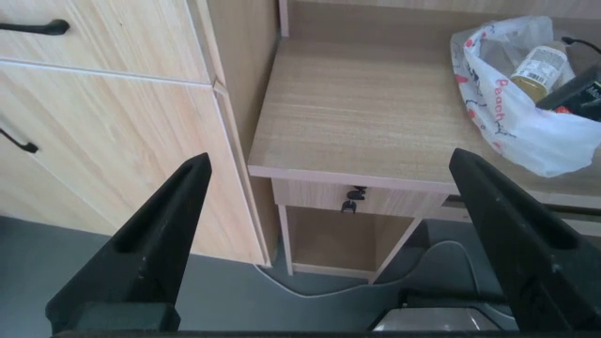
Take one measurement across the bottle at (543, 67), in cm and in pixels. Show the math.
Actual span ≈ 6.0 cm
Edge pixels: (528, 55), (557, 79)
Span in pixels = √((557 - 528)² + (79 - 55)²) = 38 px
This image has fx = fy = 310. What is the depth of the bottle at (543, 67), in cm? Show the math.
Depth = focal length · actual span / span in pixels = 310 · 6.0 / 38 = 48.9 cm
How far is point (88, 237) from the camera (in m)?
1.195
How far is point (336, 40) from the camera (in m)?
0.639
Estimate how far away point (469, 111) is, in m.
0.503
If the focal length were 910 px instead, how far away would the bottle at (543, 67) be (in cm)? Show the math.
Depth = focal length · actual span / span in pixels = 910 · 6.0 / 38 = 143.7 cm
